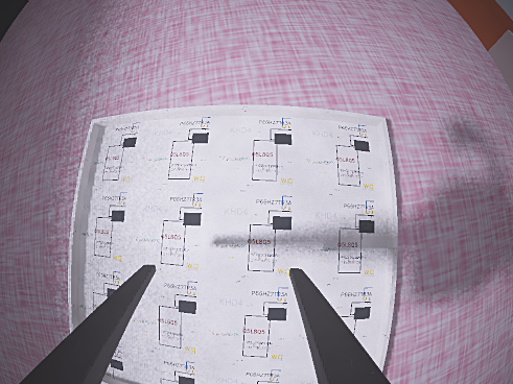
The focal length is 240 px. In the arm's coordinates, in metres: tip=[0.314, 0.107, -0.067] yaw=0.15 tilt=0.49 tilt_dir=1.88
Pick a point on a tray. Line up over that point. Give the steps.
Tray: at (234, 247)
Spot straight below the gripper: (228, 267)
Offset right in the image ≈ 0.004 m
Offset up in the image ≈ 0.014 m
Image right, in the arm's axes = (cos(yaw), sin(yaw)) = (cos(0.15), sin(0.15)) = (0.989, 0.149)
Image up, in the arm's axes = (-sin(yaw), cos(yaw)) = (-0.149, 0.989)
Move = offset right * image right + offset up * image up = 0.004 * (0.989, 0.149) + 0.014 * (-0.149, 0.989) = (0.002, 0.014) m
Goal = tip + move = (0.314, 0.107) + (0.002, 0.014) = (0.316, 0.121) m
Length of the move = sqrt(0.002^2 + 0.014^2) = 0.014 m
Lined up before the move (within 0.02 m)? 0.014 < 0.02, so yes
